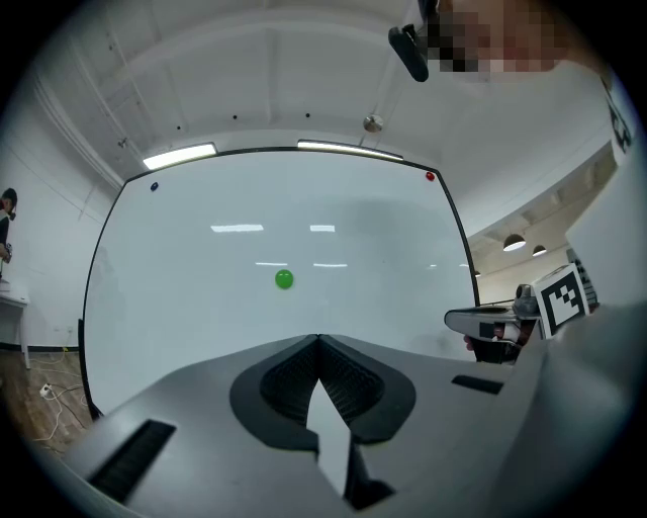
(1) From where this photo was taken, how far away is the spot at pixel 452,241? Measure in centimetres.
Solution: Approximately 30.6 centimetres.
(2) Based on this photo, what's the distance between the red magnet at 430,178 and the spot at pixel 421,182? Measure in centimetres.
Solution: Approximately 4.8 centimetres.
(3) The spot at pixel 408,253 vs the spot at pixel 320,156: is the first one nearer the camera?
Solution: Yes.
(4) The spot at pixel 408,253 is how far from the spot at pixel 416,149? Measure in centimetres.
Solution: Approximately 284.5 centimetres.
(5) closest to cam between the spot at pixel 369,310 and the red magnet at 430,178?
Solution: The spot at pixel 369,310.
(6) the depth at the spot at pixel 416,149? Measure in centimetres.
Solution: Approximately 199.5 centimetres.
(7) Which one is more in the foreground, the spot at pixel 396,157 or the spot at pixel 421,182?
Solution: The spot at pixel 421,182.
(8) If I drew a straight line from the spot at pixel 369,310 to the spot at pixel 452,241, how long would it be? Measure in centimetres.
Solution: Approximately 27.7 centimetres.
